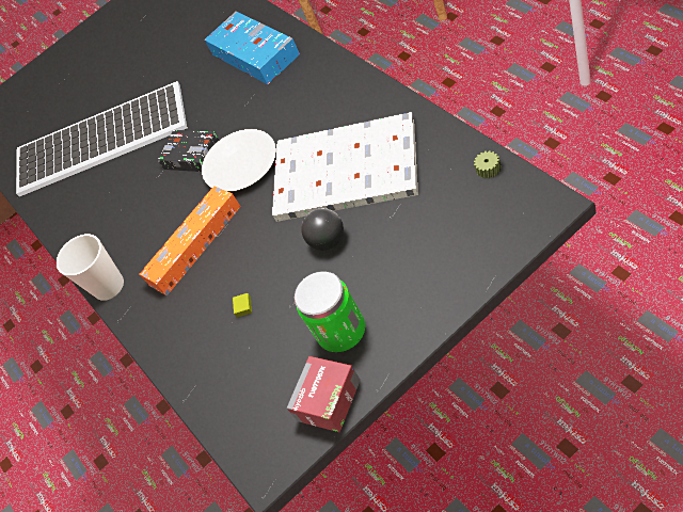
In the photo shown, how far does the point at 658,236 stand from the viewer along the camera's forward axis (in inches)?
82.37

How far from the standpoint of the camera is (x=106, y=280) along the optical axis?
4.834ft

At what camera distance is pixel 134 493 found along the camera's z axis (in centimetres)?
213.3

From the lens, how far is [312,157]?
1.53 m

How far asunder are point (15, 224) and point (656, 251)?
191.2 centimetres

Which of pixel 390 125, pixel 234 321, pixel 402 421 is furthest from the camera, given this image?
pixel 402 421

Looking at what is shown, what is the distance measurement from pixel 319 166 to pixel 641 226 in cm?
97.1

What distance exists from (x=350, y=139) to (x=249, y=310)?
35.2cm

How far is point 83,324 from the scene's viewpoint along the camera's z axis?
248.8 centimetres

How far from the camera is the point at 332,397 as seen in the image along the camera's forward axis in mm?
1220

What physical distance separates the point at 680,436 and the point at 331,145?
0.94 meters

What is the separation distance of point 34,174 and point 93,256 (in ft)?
1.08

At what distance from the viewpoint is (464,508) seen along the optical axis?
1870mm

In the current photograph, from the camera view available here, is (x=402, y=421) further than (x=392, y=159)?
Yes

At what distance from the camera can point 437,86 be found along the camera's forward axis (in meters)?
2.59

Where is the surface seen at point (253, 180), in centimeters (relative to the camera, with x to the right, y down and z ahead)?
(-15.2, -13.0, 154.0)

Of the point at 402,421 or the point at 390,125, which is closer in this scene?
the point at 390,125

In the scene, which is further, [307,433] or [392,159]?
[392,159]

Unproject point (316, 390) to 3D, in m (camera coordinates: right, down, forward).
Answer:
(-0.035, 0.186, 1.233)

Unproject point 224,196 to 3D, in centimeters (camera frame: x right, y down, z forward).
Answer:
(-19.8, -10.0, 151.0)

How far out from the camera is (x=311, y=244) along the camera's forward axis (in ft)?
4.58

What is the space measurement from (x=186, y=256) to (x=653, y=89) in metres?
1.45

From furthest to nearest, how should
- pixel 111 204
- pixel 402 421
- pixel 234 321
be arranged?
pixel 402 421 > pixel 111 204 > pixel 234 321
